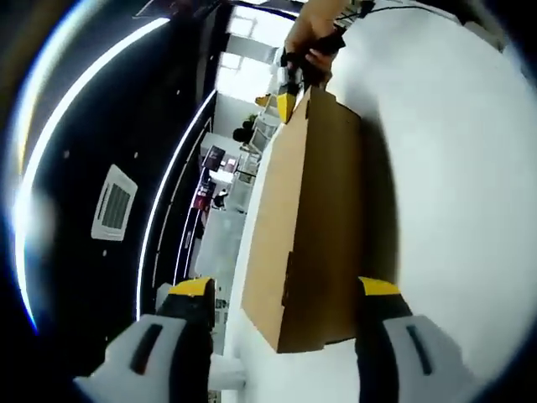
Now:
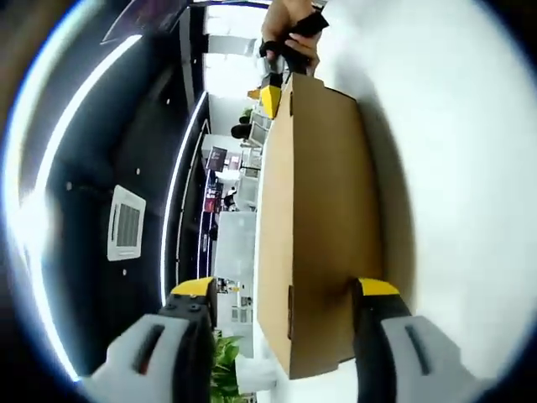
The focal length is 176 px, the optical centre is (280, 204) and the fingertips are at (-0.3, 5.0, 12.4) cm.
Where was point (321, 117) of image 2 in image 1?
[331, 129]
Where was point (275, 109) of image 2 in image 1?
[289, 115]
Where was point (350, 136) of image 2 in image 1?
[351, 148]
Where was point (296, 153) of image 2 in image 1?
[306, 156]
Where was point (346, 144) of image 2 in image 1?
[347, 156]
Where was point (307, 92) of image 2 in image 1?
[322, 103]
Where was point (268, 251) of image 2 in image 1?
[262, 250]
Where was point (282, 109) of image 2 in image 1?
[296, 115]
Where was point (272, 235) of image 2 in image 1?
[269, 234]
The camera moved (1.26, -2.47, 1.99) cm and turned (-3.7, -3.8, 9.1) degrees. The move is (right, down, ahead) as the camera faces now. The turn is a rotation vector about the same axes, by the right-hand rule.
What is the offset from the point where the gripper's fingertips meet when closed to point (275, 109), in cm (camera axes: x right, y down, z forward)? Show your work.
Same point in image 1: (289, 115)
Lens distortion: too large to triangulate
Depth ≈ 23.7 cm
Right of the camera ≈ -0.7 cm
Down from the camera ≈ -14.3 cm
From the fingertips = (right, down, depth) - fingertips = (-0.7, -14.3, 23.7) - (-0.3, 5.0, 12.4) = (-0.4, -19.3, 11.3) cm
Between the fingers? no
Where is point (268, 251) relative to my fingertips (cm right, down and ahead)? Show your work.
Same point in image 1: (262, 250)
Lens distortion: small
Corrected for the turn = (262, 250) rotated by (3.7, 3.8, -9.1) degrees = (280, 239)
Parallax in x = 280 - 268 = 12 px
Pixels from centre = 280 - 280 = 0 px
Depth = (focal length · move right - pixels from centre · move ahead) / parallax = (176 · 1.26 - 0 · 1.99) / 12 = (221.76 - 0) / 12 = 221.76 / 12 = 18.5 cm
Right of the camera = (x - centre x) · depth / focal length = (268 - 280) · 18.5 / 176 = -1.3 cm
Down from the camera = (y - centre y) · depth / focal length = (251 - 204) · 18.5 / 176 = 4.9 cm
From the fingertips = (right, down, depth) - fingertips = (-1.3, 4.9, 18.5) - (-0.3, 5.0, 12.4) = (-1.0, -0.1, 6.1) cm
Between the fingers? no
